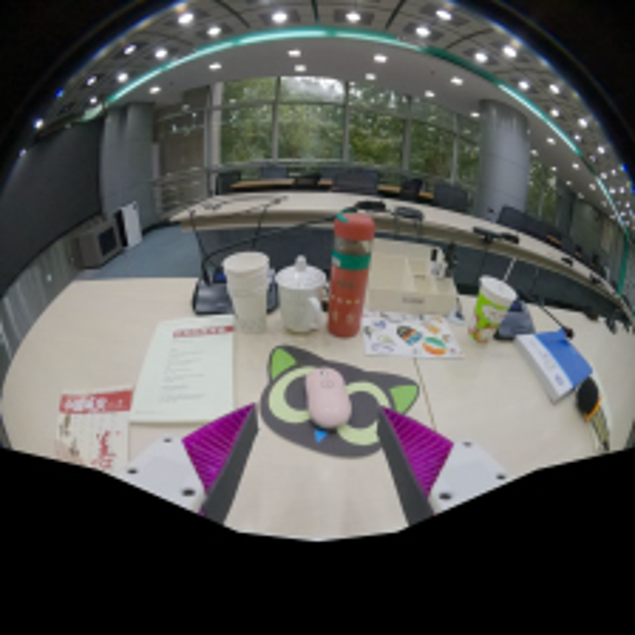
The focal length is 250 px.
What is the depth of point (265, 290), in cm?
43.1
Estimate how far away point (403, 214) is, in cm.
140.8
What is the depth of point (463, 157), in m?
3.920
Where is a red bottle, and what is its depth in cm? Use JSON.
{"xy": [352, 233], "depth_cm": 36.1}
